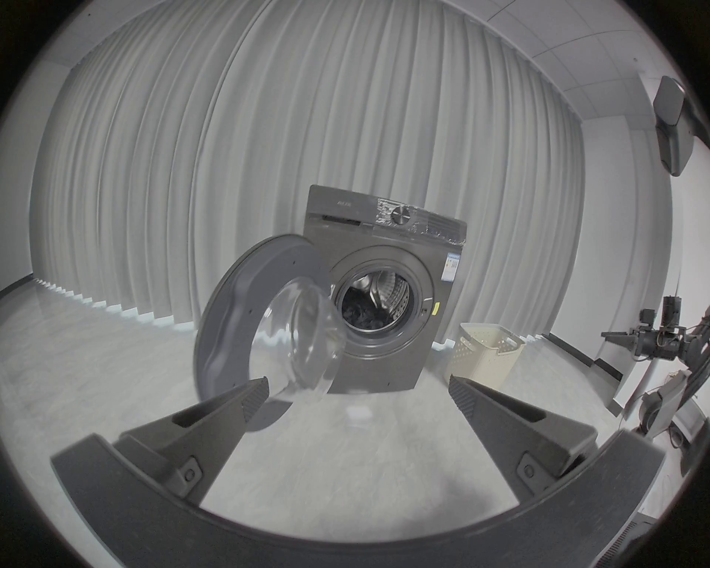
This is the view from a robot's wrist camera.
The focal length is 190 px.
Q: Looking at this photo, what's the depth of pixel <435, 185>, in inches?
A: 38.5 in.
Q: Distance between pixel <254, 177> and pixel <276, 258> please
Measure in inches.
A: 31.4 in.
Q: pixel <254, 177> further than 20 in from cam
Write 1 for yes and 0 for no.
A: 1
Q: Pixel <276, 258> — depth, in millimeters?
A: 299 mm.
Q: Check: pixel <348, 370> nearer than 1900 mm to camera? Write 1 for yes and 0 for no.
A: 1
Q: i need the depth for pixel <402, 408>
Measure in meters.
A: 0.782 m.
